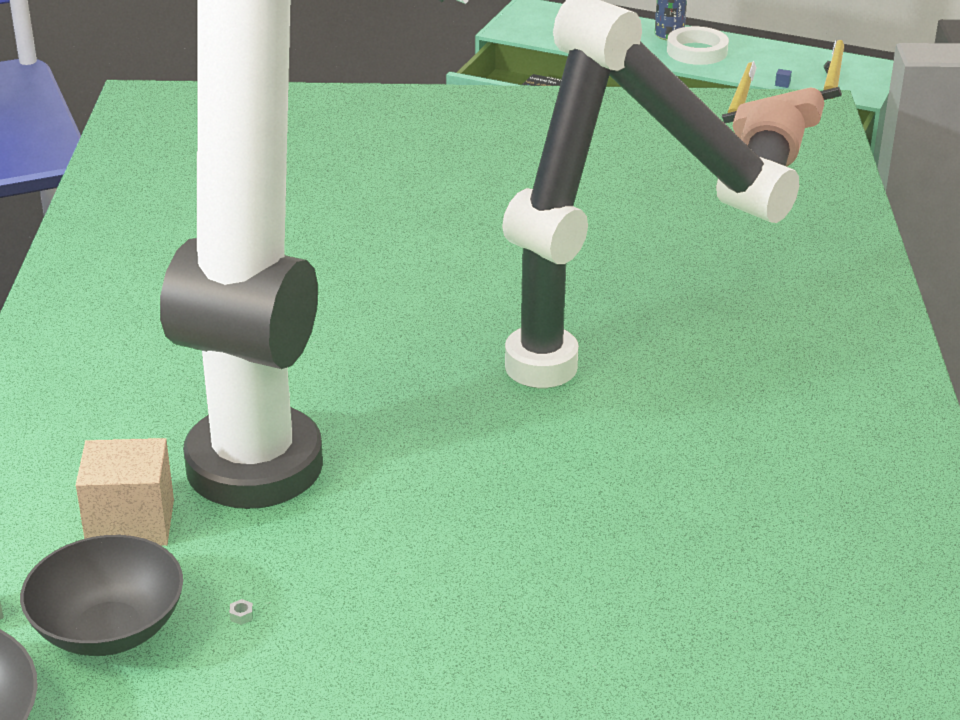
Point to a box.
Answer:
[126,489]

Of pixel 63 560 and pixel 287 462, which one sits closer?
pixel 63 560

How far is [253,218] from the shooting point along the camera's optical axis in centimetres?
151.7

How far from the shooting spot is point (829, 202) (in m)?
2.132

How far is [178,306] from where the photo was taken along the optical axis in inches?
61.17

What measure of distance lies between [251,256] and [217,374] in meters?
0.128

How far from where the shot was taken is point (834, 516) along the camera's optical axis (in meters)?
1.639

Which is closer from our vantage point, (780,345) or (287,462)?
(287,462)

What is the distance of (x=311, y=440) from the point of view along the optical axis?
167.5 cm

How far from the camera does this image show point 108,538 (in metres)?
1.541

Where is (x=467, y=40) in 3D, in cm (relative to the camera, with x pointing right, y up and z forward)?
(-2.9, 74.4, 406.9)

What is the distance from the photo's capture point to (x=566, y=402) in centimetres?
178.8

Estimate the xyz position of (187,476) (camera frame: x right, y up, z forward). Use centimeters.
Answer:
(-28.0, -11.1, 167.1)

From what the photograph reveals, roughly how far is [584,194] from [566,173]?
17.76 inches

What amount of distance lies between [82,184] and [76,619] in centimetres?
79.7

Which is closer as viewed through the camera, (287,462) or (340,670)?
(340,670)

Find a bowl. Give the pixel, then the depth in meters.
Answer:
[102,594], 1.539 meters

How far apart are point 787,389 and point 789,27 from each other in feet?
8.069

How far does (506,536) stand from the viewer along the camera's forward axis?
5.294 ft
